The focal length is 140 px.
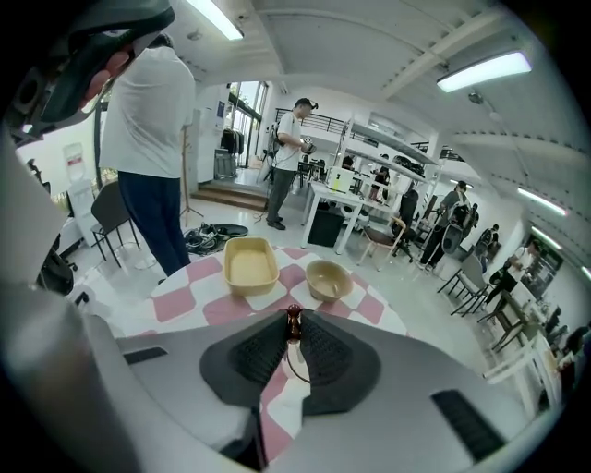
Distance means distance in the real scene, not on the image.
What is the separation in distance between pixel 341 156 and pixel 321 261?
7.192 ft

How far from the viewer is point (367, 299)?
34.8 cm

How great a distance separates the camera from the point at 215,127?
2.683 meters

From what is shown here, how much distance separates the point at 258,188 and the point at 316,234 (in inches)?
80.12

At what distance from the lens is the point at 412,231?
1.913m

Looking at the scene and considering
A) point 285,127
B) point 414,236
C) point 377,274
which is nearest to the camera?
point 285,127

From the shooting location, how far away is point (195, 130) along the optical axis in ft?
6.369

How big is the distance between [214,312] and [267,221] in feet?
6.922

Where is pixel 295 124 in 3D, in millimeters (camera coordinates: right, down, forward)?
(-11, -1359, 1396)

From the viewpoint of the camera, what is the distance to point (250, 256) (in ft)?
1.269

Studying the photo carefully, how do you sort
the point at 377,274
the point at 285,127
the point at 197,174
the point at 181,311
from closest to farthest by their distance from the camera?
1. the point at 181,311
2. the point at 285,127
3. the point at 377,274
4. the point at 197,174

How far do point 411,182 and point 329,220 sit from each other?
15.911 ft

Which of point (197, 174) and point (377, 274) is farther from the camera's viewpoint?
point (197, 174)

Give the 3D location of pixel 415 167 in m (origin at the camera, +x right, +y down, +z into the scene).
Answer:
(2.195, -1.289, 1.934)

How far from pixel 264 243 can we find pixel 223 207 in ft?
7.916

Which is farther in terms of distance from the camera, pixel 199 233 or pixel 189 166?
pixel 189 166

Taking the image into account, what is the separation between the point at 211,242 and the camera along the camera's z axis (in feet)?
4.609

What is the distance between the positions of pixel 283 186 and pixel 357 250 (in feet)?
4.739

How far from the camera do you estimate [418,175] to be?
1937mm

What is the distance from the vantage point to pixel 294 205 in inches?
128.28

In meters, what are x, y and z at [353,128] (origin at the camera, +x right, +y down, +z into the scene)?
(0.996, -1.892, 1.955)

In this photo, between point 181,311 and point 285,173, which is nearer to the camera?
point 181,311

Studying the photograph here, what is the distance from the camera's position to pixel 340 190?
1561 mm
